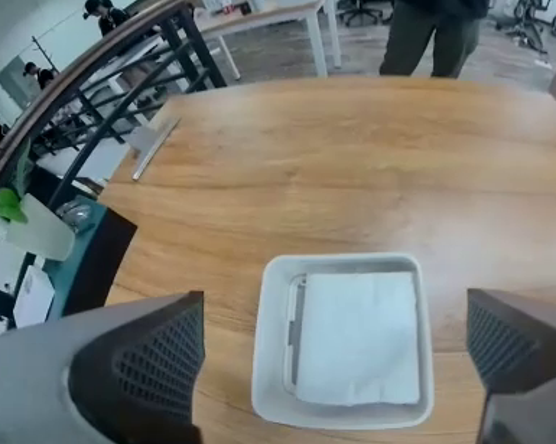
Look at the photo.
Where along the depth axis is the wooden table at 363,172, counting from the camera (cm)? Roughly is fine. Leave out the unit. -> 27
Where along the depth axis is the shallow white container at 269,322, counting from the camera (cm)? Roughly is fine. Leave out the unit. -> 18
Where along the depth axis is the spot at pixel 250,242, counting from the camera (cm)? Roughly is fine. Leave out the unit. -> 29
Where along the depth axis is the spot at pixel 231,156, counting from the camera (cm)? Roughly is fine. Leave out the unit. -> 37
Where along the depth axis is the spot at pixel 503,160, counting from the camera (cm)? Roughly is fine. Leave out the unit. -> 19
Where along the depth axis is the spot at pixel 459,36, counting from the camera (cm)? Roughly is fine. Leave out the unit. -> 47
